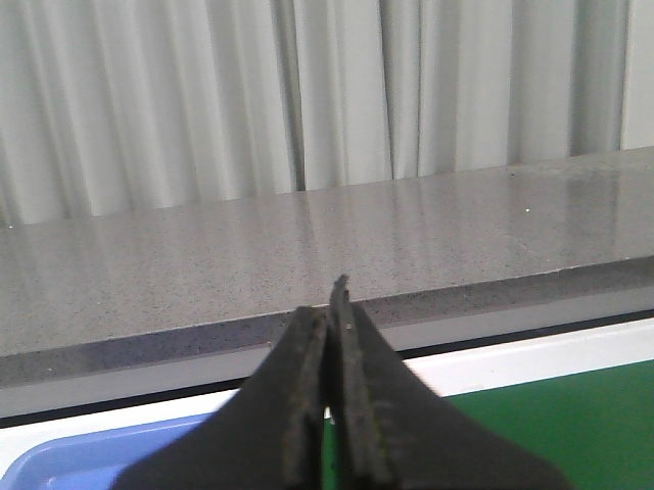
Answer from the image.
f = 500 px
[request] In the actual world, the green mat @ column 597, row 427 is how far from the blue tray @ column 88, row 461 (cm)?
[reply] ~48.1 cm
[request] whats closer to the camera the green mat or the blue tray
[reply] The green mat is nearer the lens.
